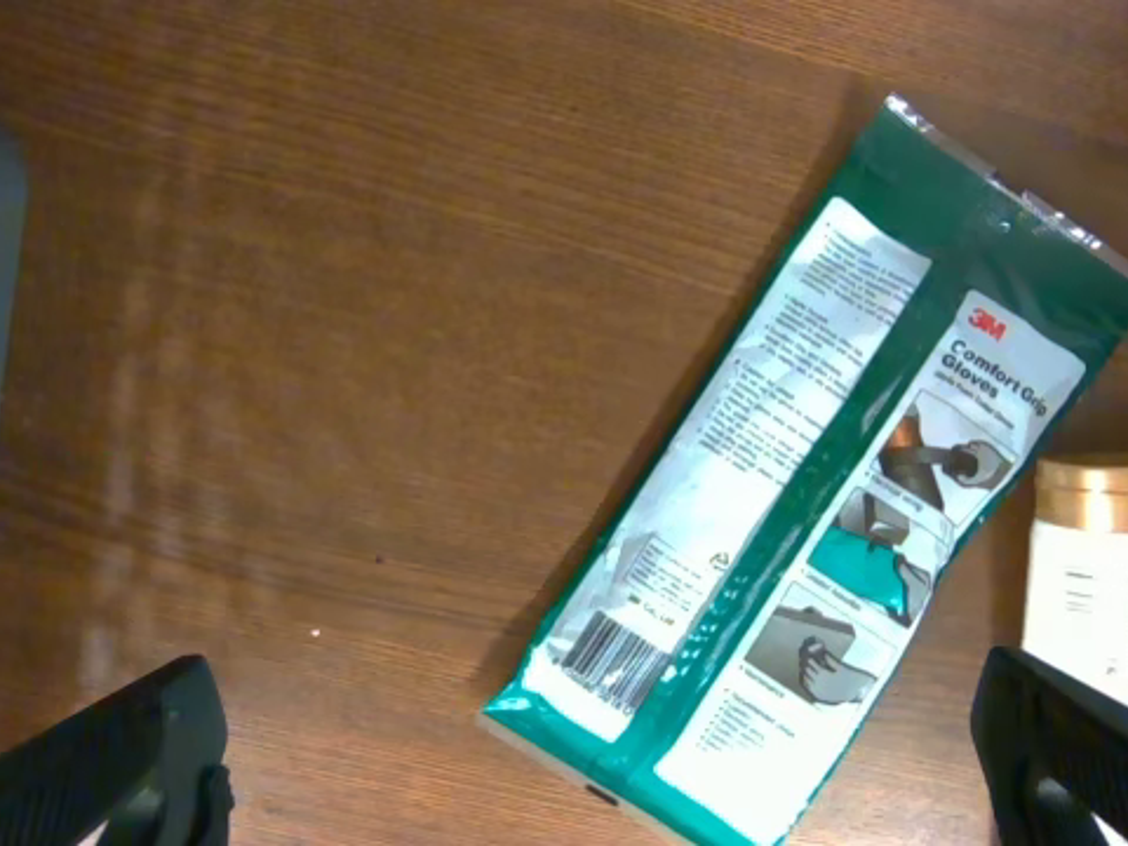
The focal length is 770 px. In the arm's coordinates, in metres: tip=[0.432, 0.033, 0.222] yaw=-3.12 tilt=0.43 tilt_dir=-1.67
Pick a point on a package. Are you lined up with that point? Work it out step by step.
Package: pixel (943, 313)
Going straight down, the gripper lands at: (573, 484)
Gap right in the picture ≈ 0.155 m
Gap up in the picture ≈ 0.075 m
Picture right, in the arm's axes = (cos(yaw), sin(yaw)) = (cos(-3.12), sin(-3.12)) = (-1.000, -0.022)
Picture up, in the arm's axes = (-sin(yaw), cos(yaw)) = (0.022, -1.000)
Move = gap right × picture right + gap up × picture up = 0.155 × (-1.000, -0.022) + 0.075 × (0.022, -1.000) = (-0.153, -0.078) m
Goal = tip + move = (0.432, 0.033) + (-0.153, -0.078) = (0.279, -0.045) m
Length of the move = √((-0.153)² + (-0.078)²) = 0.172 m
Lined up (within 0.02 m)? 0.172 ≥ 0.02, so no
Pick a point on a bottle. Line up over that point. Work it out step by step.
Bottle: pixel (1100, 598)
Going straight down, the gripper lands at: (573, 484)
Gap right in the picture ≈ 0.214 m
Gap up in the picture ≈ -0.042 m
Picture right, in the arm's axes = (cos(yaw), sin(yaw)) = (cos(-3.12), sin(-3.12)) = (-1.000, -0.022)
Picture up, in the arm's axes = (-sin(yaw), cos(yaw)) = (0.022, -1.000)
Move = gap right × picture right + gap up × picture up = 0.214 × (-1.000, -0.022) + (-0.042) × (0.022, -1.000) = (-0.215, 0.037) m
Goal = tip + move = (0.432, 0.033) + (-0.215, 0.037) = (0.217, 0.070) m
Length of the move = √((-0.215)² + 0.037²) = 0.218 m
Lined up before the move (within 0.02 m)? 0.218 ≥ 0.02, so no
